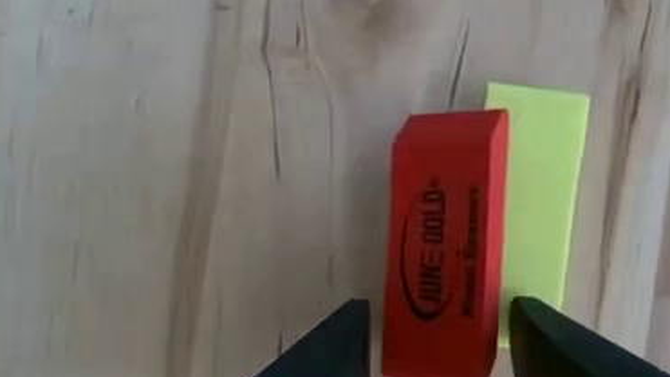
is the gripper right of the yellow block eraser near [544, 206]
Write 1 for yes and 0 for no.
0
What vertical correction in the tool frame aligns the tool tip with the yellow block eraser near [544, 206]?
In end-effector coordinates, the vertical delta from the gripper's pointing axis to the yellow block eraser near [544, 206] is 0.022 m up.
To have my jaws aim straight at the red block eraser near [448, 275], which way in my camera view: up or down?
To aim directly at the red block eraser near [448, 275], the end effector must shift, in its own camera frame, up.
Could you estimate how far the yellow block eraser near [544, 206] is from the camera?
The yellow block eraser near [544, 206] lies at roughly 0.106 m from the camera.
